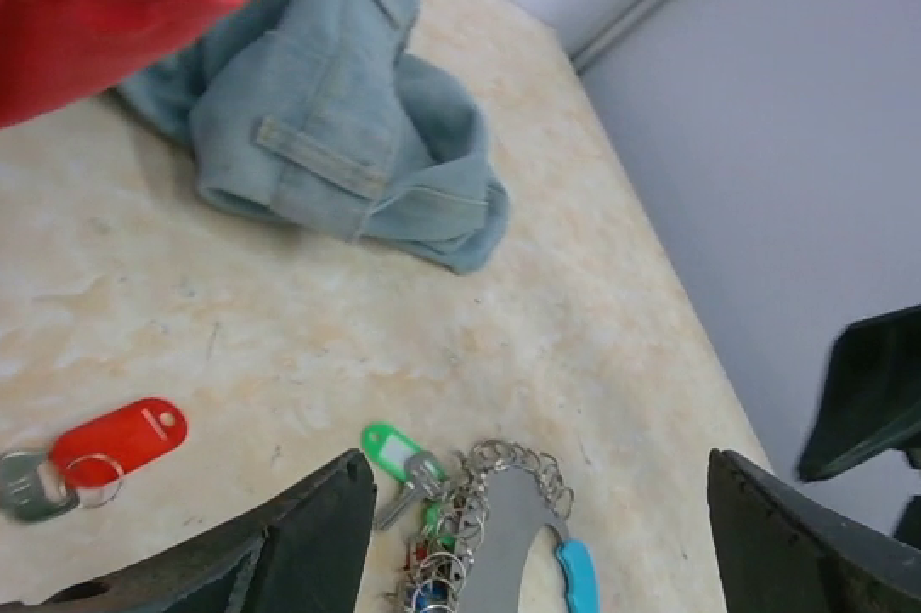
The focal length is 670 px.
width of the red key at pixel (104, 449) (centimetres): 2.2
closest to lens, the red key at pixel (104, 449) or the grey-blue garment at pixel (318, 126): red key
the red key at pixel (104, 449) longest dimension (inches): 1.8
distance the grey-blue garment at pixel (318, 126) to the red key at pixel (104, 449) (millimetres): 160
